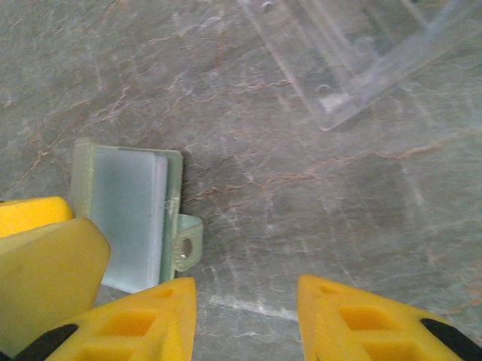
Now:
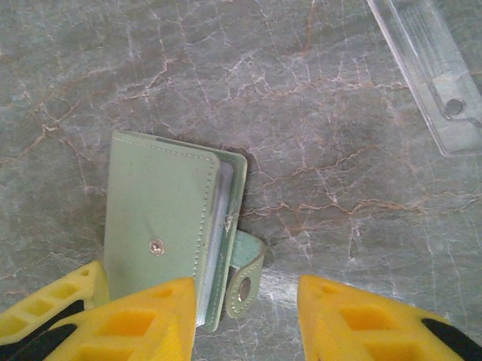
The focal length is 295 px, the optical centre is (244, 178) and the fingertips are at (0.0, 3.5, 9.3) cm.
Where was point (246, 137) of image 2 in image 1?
[183, 138]
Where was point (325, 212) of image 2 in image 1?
[245, 189]
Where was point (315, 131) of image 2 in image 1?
[230, 125]
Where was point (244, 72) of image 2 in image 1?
[177, 89]
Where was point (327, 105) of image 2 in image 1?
[237, 104]
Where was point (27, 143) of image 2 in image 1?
[27, 167]
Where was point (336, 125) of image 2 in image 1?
[244, 118]
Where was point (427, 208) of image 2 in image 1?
[318, 174]
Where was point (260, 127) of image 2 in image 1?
[192, 128]
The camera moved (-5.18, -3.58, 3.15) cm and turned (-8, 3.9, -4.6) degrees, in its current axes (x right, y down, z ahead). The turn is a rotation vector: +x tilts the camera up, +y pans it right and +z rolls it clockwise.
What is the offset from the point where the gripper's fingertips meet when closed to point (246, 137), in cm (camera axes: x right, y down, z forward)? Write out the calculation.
Match in image 1: (183, 138)
Lens distortion: small
Without the rotation = (183, 138) rotated by (8, -3.9, 4.6) degrees = (165, 88)
Parallax in x = 165 − 246 = -81 px
Pixels from centre = 165 − 244 = -79 px
Depth = (focal length × move right − pixels from centre × move ahead) ÷ parallax = (295 × (-5.18) − (-79) × 3.15) ÷ (-81) = (-1528.1 − (-248.85)) ÷ (-81) = -1279.25 ÷ (-81) = 15.8 cm
Right of the camera = (x − centre x) × depth ÷ focal length = (246 − 244) × 15.8 ÷ 295 = 0.1 cm
Down from the camera = (y − centre y) × depth ÷ focal length = (137 − 178) × 15.8 ÷ 295 = -2.2 cm
From the fingertips = (right, down, depth) − fingertips = (0.1, -2.2, 15.8) − (0.0, 3.5, 9.3) = (0.1, -5.7, 6.5) cm
Between the fingers? no
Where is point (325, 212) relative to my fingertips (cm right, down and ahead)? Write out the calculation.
Match in image 1: (245, 189)
Lens distortion: small
Without the rotation = (245, 189) rotated by (8, -3.9, 4.6) degrees = (226, 147)
Parallax in x = 226 − 325 = -99 px
Pixels from centre = 226 − 244 = -18 px
Depth = (focal length × move right − pixels from centre × move ahead) ÷ parallax = (295 × (-5.18) − (-18) × 3.15) ÷ (-99) = (-1528.1 − (-56.7)) ÷ (-99) = -1471.4 ÷ (-99) = 14.9 cm
Right of the camera = (x − centre x) × depth ÷ focal length = (325 − 244) × 14.9 ÷ 295 = 4.1 cm
Down from the camera = (y − centre y) × depth ÷ focal length = (212 − 178) × 14.9 ÷ 295 = 1.7 cm
From the fingertips = (right, down, depth) − fingertips = (4.1, 1.7, 14.9) − (0.0, 3.5, 9.3) = (4.1, -1.8, 5.6) cm
Between the fingers? no
